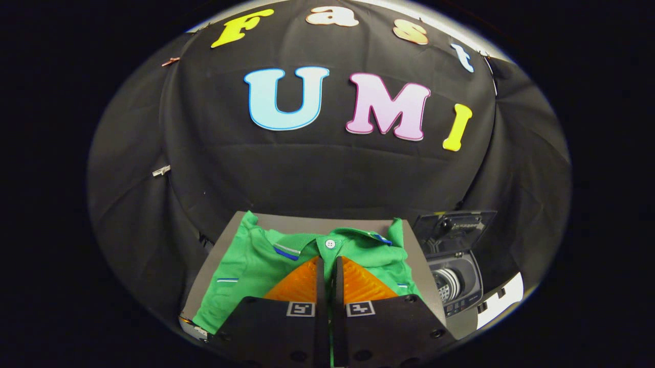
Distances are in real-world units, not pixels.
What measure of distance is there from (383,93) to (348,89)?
0.141m

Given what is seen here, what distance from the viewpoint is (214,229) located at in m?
0.869

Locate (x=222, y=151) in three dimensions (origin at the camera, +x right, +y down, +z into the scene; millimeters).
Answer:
(-470, -202, 607)

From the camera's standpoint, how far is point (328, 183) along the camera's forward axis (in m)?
0.760

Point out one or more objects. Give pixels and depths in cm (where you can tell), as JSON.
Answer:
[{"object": "green shirt", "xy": [245, 266]}, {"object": "washing machine", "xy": [455, 276]}, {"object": "grey table", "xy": [217, 255], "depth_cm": 21.0}]

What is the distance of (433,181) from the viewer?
79.4 centimetres

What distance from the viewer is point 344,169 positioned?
72.2 centimetres

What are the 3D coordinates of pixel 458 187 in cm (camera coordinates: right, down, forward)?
(81.2, -2.8, 83.5)

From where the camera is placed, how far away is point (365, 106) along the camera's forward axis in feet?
1.850

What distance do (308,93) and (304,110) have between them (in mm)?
81

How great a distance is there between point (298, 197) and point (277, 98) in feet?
1.691

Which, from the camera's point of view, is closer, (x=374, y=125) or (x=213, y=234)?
(x=374, y=125)

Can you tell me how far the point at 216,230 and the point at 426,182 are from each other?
130.2cm

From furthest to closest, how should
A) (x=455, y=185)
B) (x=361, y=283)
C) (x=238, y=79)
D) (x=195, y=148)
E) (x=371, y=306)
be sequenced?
(x=455, y=185)
(x=195, y=148)
(x=238, y=79)
(x=361, y=283)
(x=371, y=306)

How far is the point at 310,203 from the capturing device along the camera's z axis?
0.815m

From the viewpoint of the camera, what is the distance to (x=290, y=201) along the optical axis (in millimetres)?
800

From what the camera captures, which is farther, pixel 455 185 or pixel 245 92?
pixel 455 185

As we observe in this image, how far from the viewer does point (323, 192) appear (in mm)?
785
